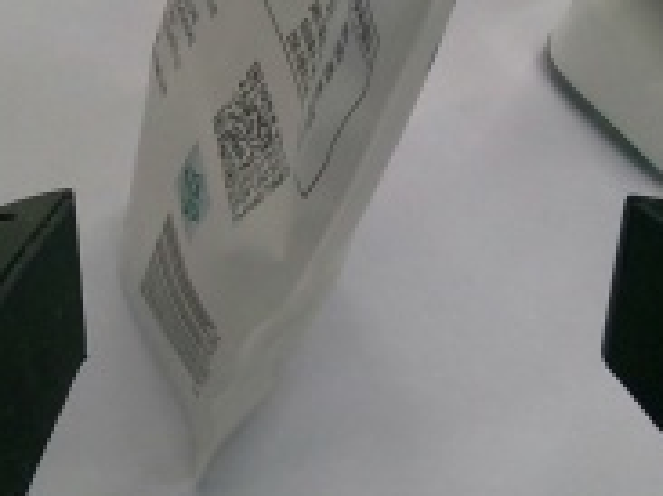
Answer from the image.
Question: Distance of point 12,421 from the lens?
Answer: 3.1 inches

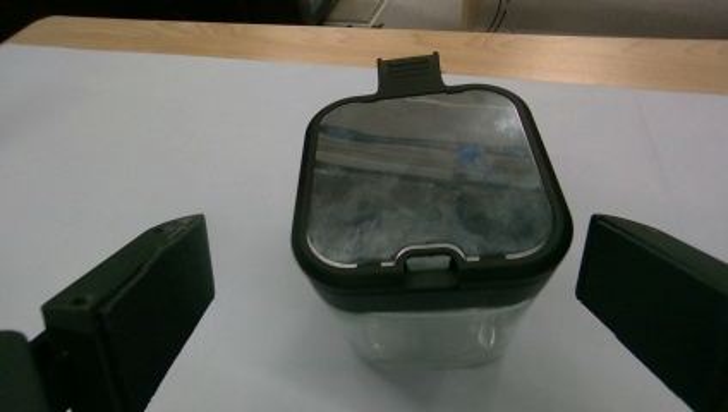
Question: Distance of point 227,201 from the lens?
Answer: 9.1 inches

